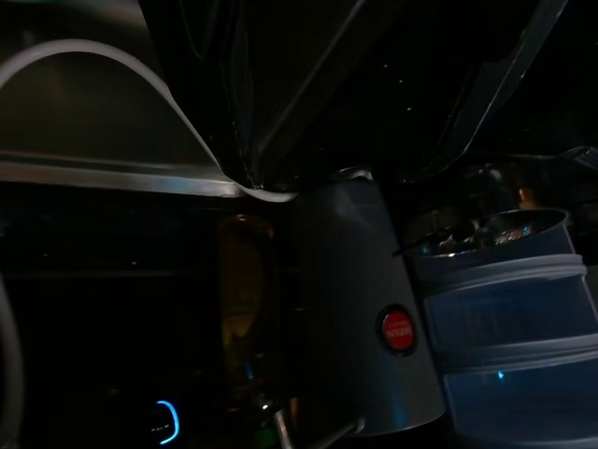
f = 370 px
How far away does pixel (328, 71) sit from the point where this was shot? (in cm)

26.7

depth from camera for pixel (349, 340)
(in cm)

34.3

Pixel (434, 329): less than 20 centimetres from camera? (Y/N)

N.

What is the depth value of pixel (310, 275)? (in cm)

37.7

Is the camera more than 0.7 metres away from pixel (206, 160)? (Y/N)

N.

